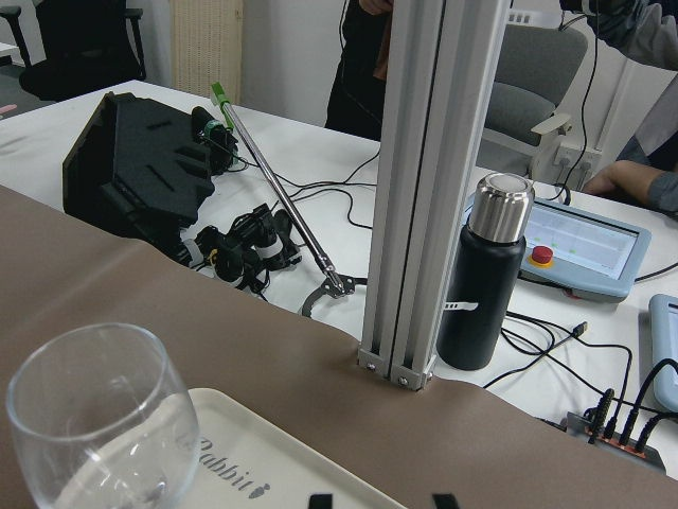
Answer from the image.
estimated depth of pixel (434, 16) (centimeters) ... 27.8
